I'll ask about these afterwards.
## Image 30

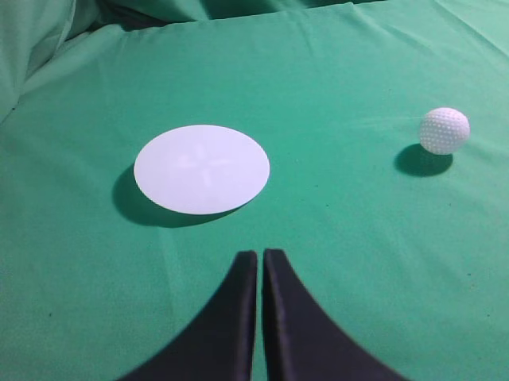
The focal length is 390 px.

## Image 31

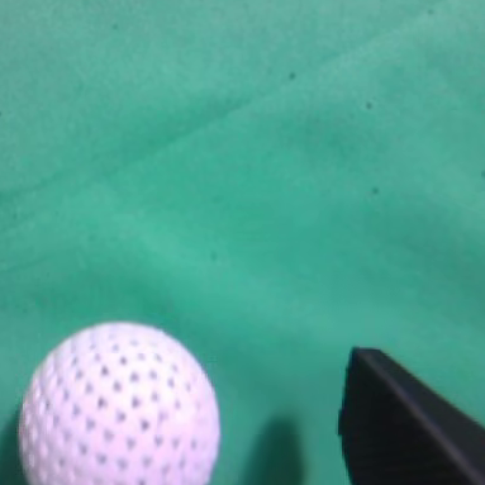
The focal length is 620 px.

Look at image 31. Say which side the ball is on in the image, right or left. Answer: Left
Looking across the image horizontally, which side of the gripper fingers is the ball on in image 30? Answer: Right
